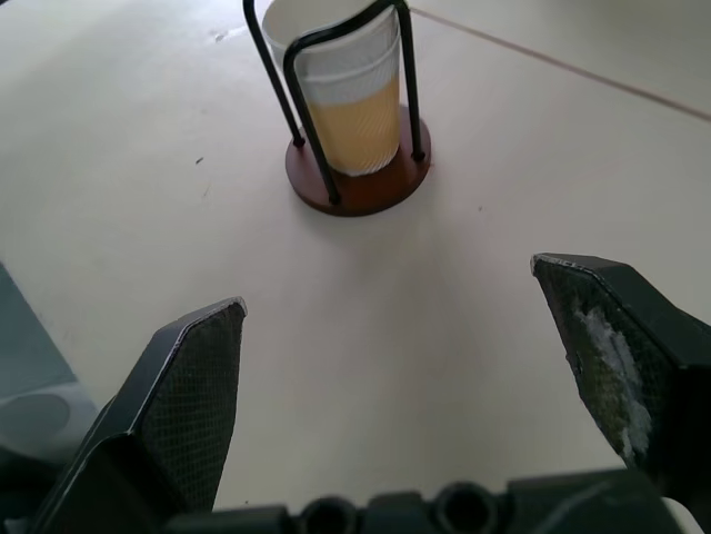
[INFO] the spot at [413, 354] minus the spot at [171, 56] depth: -0.153 metres
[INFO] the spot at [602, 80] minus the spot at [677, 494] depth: 0.248 metres
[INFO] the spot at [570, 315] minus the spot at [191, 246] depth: -0.190 metres
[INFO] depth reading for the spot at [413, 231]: 0.264 metres
